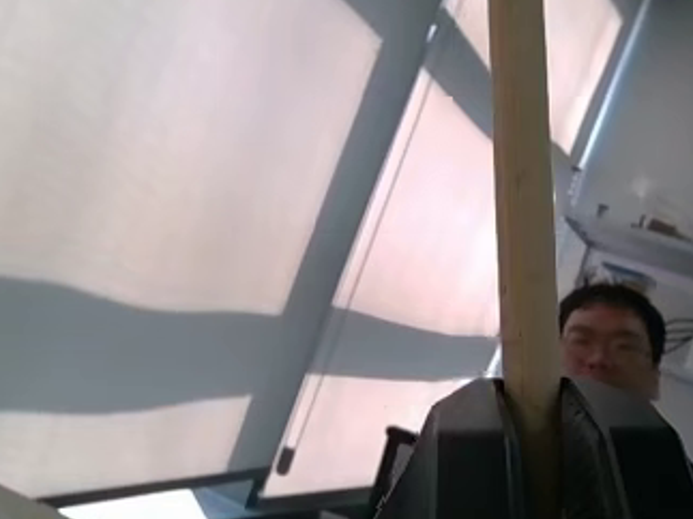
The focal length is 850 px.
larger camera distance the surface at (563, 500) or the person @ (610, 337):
the person @ (610, 337)
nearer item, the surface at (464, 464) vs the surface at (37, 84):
the surface at (464, 464)
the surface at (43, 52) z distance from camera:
112.6 centimetres
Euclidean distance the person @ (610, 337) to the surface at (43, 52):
87.3 centimetres
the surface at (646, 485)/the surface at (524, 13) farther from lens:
the surface at (524, 13)
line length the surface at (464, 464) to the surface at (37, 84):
115.5 centimetres
